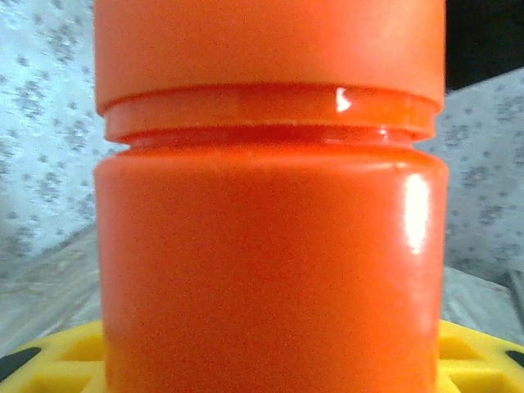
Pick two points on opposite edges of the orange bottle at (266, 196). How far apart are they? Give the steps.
Physical size ≈ 5.6 cm
Edge pixels: (96, 196), (444, 196)
Apparent size = 444 - 96 = 348 px
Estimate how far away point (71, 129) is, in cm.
48.0
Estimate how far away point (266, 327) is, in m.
0.04
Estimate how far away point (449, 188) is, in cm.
62.7
